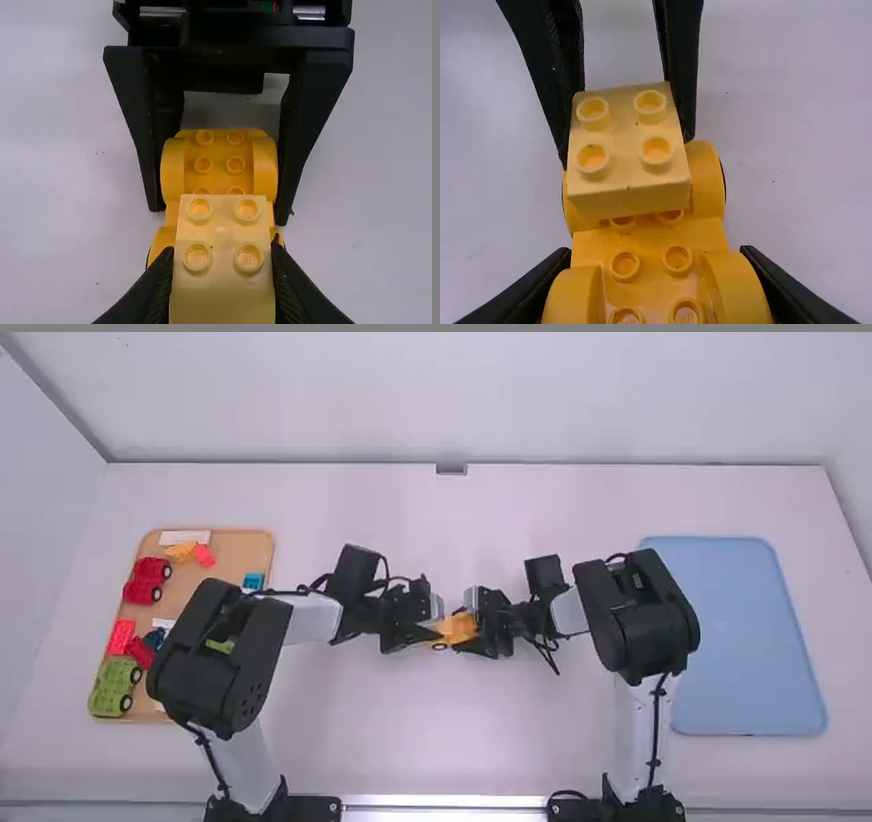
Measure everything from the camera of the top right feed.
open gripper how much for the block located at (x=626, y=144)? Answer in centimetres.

3.2 cm

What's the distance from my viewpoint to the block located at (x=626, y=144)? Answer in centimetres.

7.6 cm

